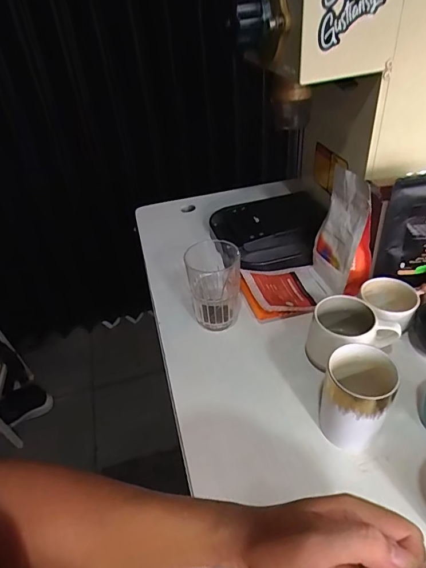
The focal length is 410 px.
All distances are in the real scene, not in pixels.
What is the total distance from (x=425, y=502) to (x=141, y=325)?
5.680 ft

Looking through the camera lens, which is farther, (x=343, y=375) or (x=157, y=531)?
(x=343, y=375)

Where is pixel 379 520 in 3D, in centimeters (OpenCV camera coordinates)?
(10.5, 14.9, 25.6)

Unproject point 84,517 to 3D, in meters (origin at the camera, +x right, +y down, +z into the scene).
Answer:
(-0.094, 0.172, 0.298)

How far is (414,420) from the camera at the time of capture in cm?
48.2

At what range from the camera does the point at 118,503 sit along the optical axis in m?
0.300

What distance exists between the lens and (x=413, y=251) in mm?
606

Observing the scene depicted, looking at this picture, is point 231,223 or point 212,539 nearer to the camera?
point 212,539

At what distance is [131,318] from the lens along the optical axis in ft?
6.652

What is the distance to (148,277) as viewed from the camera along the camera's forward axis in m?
0.753

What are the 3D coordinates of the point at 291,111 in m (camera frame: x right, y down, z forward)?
(0.127, -0.278, 0.653)

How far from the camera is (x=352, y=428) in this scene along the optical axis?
42.9 cm

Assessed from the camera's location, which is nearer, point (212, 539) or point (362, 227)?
point (212, 539)

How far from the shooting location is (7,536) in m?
0.290

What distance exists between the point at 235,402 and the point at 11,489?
297mm

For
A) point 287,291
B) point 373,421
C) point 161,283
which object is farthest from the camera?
point 161,283

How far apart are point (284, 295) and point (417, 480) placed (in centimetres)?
31.2

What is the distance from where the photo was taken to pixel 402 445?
18.07 inches

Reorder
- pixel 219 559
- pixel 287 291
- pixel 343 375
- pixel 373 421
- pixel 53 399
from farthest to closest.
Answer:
1. pixel 53 399
2. pixel 287 291
3. pixel 343 375
4. pixel 373 421
5. pixel 219 559

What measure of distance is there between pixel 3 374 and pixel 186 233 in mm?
1076

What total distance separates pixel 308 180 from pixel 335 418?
1.932 ft

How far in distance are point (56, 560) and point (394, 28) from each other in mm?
668

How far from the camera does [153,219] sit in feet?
3.017
